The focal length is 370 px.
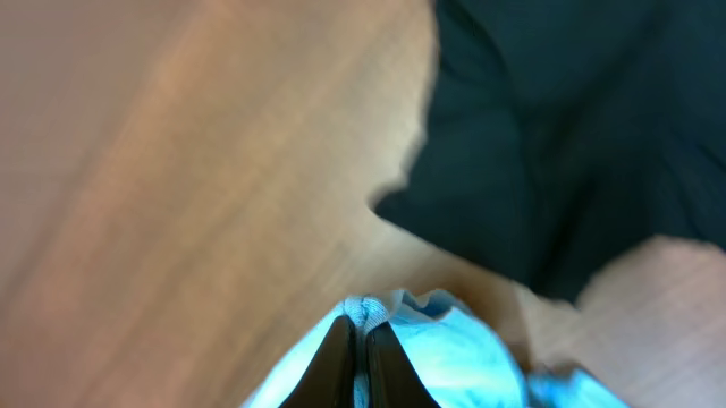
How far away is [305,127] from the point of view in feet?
0.957

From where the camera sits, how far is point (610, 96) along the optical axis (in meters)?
0.203

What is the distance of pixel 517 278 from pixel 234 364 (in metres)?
0.247

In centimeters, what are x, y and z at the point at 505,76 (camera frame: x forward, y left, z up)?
(22.5, -8.9, 7.8)

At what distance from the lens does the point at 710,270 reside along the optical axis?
0.200 meters

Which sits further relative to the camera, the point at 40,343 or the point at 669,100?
the point at 40,343

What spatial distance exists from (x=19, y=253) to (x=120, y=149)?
0.167 meters

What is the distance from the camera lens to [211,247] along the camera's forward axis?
1.079 feet

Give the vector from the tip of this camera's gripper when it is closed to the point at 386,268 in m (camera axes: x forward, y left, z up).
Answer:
(0.174, -0.019, -0.013)

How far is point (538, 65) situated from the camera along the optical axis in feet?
0.699

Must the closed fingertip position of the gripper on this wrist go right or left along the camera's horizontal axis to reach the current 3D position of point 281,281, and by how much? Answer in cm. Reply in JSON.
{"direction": "left", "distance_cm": 6.4}

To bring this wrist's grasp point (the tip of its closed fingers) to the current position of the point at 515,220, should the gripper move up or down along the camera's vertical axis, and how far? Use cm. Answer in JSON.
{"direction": "up", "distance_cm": 2.4}

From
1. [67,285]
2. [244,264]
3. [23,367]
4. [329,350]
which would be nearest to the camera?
[329,350]

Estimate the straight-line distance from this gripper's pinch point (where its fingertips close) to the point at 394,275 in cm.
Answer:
17.5

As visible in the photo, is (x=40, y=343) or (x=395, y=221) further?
(x=40, y=343)

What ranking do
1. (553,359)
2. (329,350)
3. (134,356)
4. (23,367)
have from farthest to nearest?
(23,367), (134,356), (553,359), (329,350)

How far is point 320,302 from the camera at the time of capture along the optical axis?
0.289 m

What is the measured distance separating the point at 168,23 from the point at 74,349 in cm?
36.4

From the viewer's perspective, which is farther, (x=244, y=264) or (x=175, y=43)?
(x=175, y=43)

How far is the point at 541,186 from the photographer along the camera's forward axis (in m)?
0.223

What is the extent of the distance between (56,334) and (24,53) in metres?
0.301

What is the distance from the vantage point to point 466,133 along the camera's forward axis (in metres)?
0.239

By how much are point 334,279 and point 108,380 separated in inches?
11.57

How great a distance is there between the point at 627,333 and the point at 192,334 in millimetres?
340

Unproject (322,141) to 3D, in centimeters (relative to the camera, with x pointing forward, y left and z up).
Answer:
(28.6, 2.9, 4.8)

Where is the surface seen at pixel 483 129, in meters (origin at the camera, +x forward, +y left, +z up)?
(0.235, -0.079, 0.047)

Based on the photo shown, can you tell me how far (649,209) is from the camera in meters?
0.201
